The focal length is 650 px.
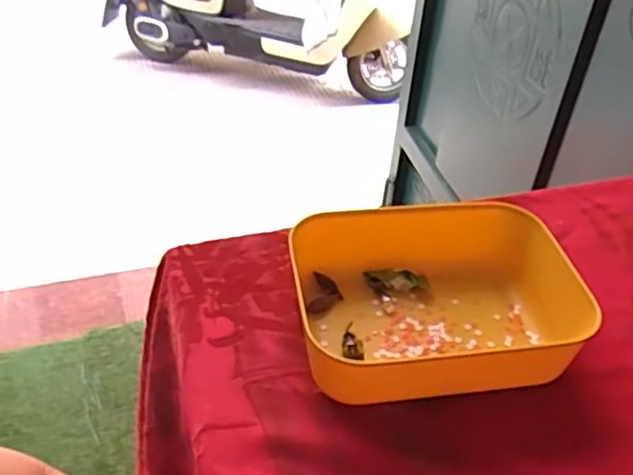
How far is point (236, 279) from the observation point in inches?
19.55

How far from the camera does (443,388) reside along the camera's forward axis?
0.409m

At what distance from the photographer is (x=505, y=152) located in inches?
40.88

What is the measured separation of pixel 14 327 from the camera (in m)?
1.579

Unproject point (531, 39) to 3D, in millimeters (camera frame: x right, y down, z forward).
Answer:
(312, -287, 932)

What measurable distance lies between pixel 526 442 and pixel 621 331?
13.5cm

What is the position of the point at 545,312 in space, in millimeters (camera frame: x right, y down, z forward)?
(173, 57, 488)

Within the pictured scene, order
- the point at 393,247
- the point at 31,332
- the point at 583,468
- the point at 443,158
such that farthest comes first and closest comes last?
the point at 31,332, the point at 443,158, the point at 393,247, the point at 583,468

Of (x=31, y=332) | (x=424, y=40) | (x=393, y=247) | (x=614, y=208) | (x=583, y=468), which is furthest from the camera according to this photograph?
(x=31, y=332)

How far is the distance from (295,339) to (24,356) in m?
1.212

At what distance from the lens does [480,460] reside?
1.272ft

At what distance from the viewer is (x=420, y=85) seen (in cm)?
135.3

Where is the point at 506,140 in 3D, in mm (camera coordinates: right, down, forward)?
(300, -153, 1015)

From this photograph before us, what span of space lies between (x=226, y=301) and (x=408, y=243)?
144 mm

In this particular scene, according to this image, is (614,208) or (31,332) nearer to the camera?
(614,208)

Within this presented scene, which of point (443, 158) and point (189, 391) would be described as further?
point (443, 158)

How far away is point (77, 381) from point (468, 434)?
3.913 feet

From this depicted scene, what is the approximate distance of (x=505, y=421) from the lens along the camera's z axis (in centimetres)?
40.9

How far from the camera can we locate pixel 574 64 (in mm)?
836

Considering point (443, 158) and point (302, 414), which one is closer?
point (302, 414)

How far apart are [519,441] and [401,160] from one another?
114.4cm

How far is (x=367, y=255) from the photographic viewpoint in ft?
1.613

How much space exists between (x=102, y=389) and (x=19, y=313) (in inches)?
14.53
